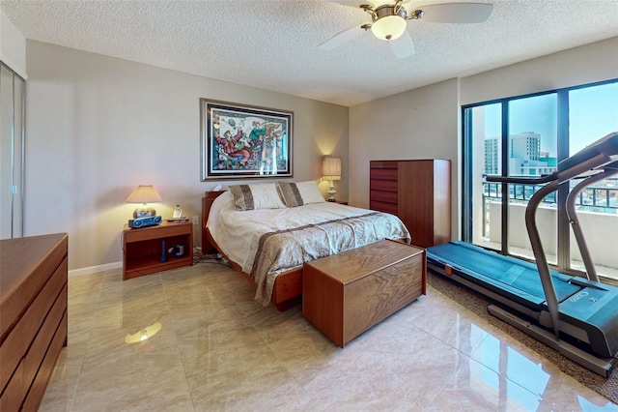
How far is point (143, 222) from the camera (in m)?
2.921
